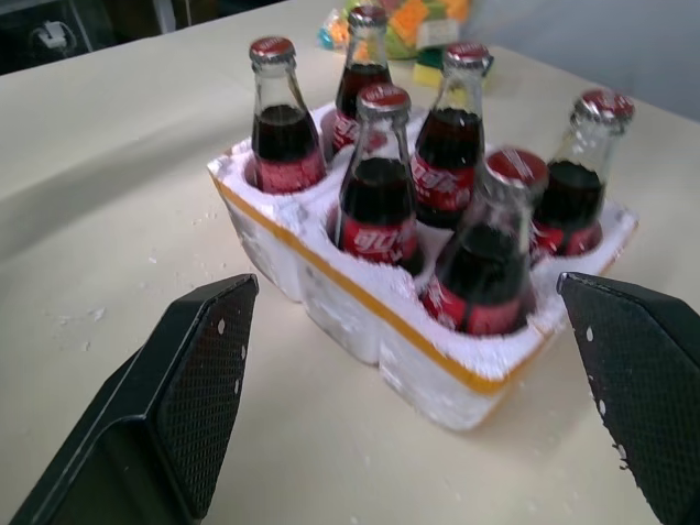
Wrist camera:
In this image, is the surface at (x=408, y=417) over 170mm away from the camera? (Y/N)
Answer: Y
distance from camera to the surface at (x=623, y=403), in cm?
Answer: It's about 7.8cm away.
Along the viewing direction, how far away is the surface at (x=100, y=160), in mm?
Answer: Depth: 492mm.
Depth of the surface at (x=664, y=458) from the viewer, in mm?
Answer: 68mm.
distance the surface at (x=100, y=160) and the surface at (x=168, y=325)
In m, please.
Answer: I get 0.509m.
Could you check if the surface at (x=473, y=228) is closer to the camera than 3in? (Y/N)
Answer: N
